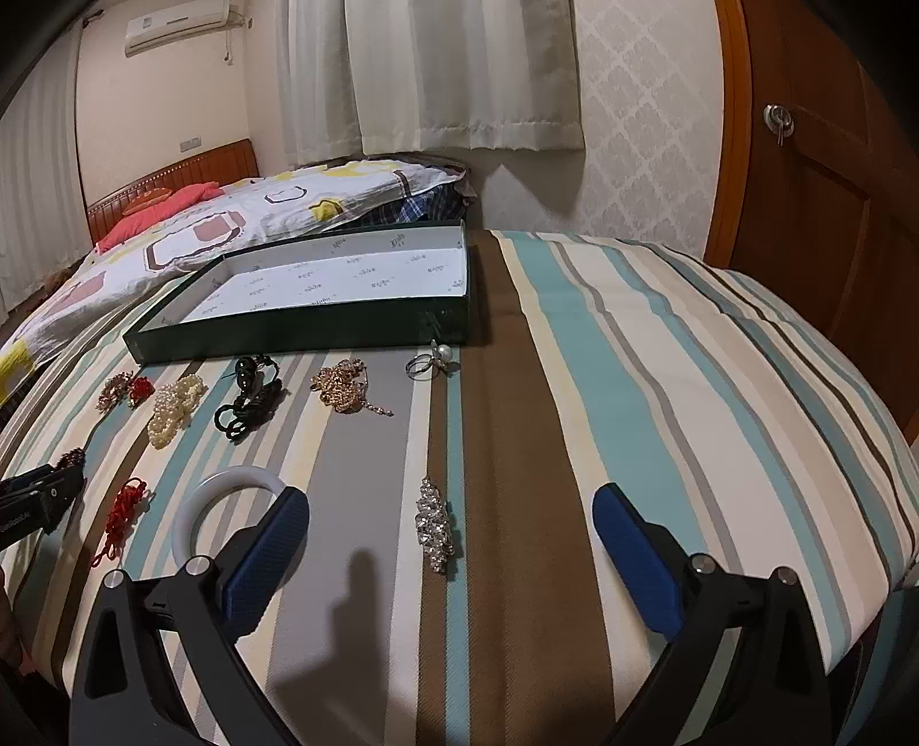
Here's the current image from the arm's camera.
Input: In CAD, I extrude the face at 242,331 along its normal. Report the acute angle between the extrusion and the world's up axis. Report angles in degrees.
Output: 87 degrees
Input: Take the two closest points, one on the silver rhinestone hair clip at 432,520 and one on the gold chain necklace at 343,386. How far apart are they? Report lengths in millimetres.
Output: 57 mm
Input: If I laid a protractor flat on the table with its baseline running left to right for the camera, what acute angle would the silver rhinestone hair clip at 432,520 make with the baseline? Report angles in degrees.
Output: 83 degrees
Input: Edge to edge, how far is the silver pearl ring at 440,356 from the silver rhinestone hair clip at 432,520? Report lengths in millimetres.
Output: 82 mm
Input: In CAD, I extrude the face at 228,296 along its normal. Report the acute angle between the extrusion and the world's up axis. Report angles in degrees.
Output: 1 degree
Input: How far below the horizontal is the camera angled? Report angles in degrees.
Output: 38 degrees
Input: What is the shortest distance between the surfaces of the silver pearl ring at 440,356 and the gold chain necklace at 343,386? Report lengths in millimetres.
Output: 24 mm
